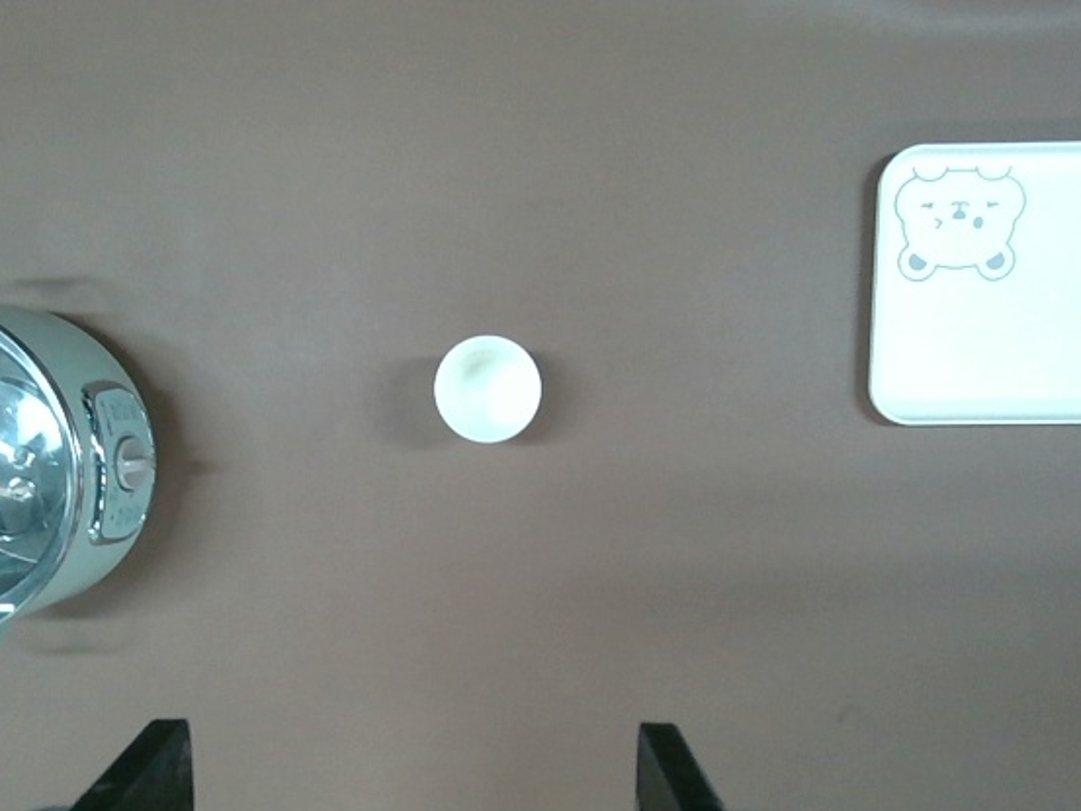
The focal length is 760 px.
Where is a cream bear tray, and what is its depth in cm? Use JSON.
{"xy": [978, 219], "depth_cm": 60.3}
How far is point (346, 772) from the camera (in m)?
0.674
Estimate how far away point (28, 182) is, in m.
0.627
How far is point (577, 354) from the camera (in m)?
0.629
